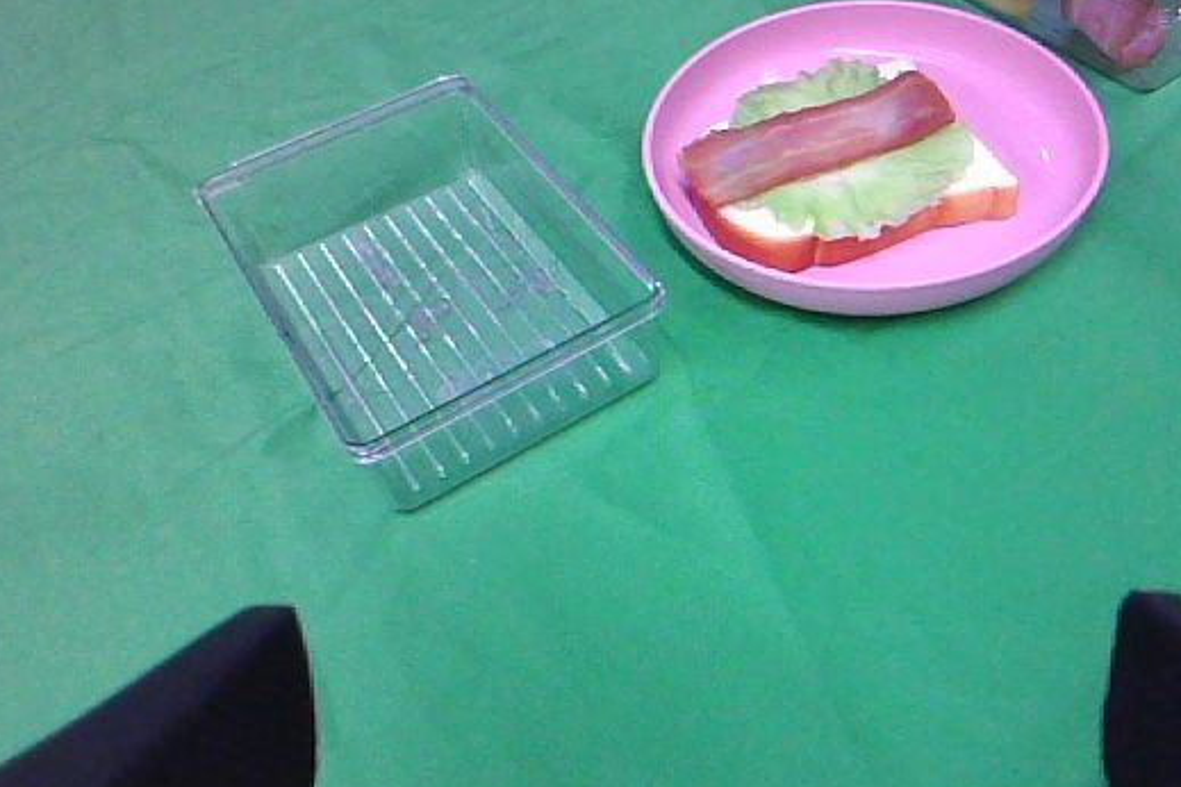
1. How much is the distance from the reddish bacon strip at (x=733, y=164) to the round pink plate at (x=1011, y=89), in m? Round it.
0.15 meters
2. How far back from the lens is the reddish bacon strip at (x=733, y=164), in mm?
512 millimeters
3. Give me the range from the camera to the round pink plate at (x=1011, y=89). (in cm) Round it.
56 centimeters
